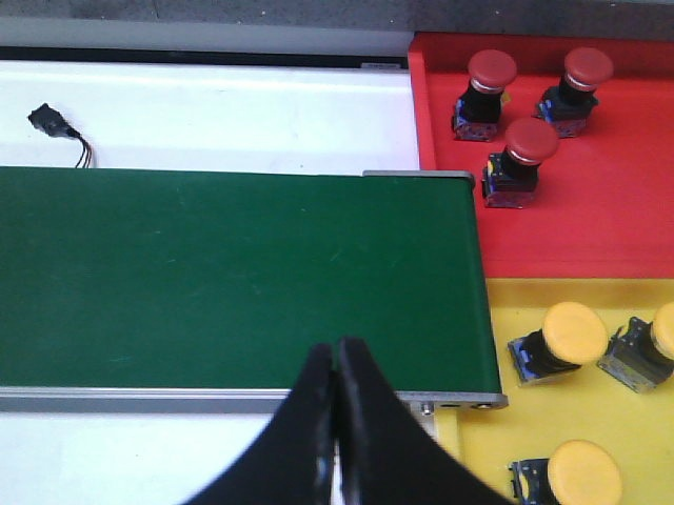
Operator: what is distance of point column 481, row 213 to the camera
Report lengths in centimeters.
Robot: 43.0 cm.
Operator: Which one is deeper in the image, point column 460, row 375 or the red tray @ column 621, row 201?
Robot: The red tray @ column 621, row 201.
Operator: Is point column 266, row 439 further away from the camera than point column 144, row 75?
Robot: No.
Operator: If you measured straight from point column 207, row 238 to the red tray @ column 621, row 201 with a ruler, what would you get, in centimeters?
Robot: 34.1 cm.
